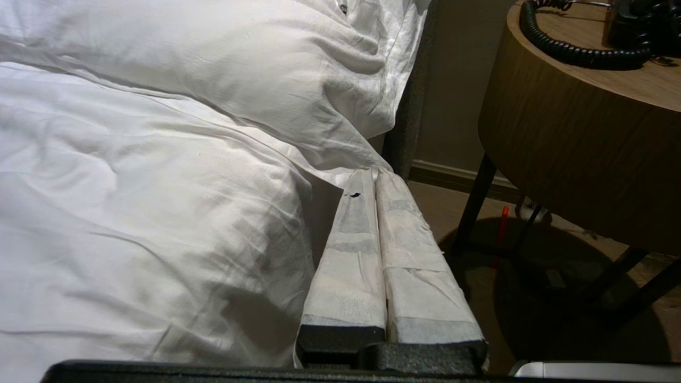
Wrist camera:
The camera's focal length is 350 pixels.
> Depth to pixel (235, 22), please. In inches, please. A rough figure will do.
13 inches.
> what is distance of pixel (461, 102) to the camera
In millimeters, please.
849 millimeters.
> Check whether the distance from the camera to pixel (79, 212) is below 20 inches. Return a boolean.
True
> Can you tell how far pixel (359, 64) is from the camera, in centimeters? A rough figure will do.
39 centimeters.
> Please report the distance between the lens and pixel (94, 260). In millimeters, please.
216 millimeters.
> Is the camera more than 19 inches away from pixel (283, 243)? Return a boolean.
False
